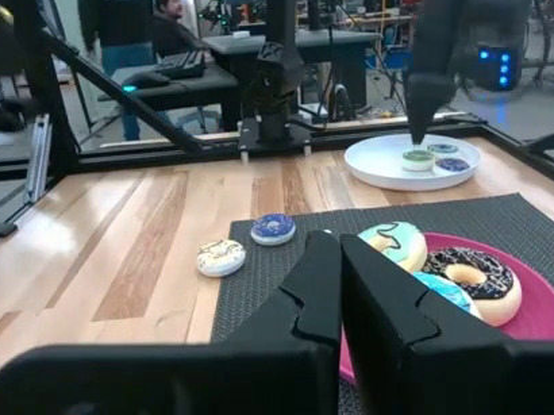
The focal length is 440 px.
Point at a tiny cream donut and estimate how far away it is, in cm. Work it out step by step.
Position in the image: (223, 253)
Endpoints: (197, 258), (243, 258)
Apparent size = 243 - 197 = 46 px
True size: about 4.6 cm
Depth = focal length * true size / apparent size = 440 * 4.6 / 46 = 44.0 cm
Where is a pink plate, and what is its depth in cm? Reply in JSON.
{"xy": [539, 322], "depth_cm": 31.3}
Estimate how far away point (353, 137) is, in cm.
77.3
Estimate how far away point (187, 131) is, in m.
0.77
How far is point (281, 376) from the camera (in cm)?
3.6
